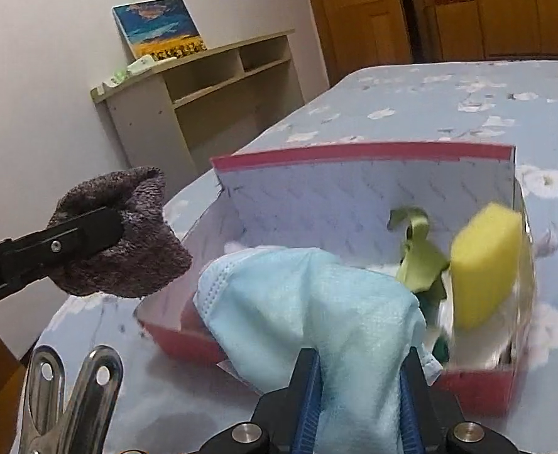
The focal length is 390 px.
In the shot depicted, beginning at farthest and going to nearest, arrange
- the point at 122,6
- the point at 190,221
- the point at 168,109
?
the point at 122,6
the point at 168,109
the point at 190,221

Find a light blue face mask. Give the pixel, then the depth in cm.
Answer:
(323,316), 11.9 cm

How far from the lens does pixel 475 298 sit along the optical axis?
20.5cm

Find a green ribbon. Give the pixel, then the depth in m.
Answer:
[416, 253], 0.210 m

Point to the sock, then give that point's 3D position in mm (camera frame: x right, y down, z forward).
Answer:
[152,254], at (-64, 13, 188)

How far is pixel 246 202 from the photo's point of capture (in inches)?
15.59

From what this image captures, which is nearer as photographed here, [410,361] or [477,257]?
[410,361]

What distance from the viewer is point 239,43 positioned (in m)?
1.685

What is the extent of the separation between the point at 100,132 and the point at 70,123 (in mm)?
159

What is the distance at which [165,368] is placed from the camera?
0.301 meters

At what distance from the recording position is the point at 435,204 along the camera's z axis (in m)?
0.299

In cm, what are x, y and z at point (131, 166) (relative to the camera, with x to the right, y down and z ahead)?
(-67.5, -27.5, 165.5)

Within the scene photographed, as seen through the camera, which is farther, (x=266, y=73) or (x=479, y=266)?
(x=266, y=73)

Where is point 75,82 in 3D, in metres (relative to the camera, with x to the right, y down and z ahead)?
(-0.879, -0.605, 1.387)

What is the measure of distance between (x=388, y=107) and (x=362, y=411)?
2.451ft

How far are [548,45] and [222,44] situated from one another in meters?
2.204

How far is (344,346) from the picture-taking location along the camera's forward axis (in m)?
0.109

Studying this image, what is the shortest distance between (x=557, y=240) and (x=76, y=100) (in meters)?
1.672

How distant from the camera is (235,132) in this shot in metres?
2.297

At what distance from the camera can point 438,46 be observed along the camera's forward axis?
262.9cm

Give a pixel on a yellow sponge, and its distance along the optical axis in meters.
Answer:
(486, 272), 0.195 meters
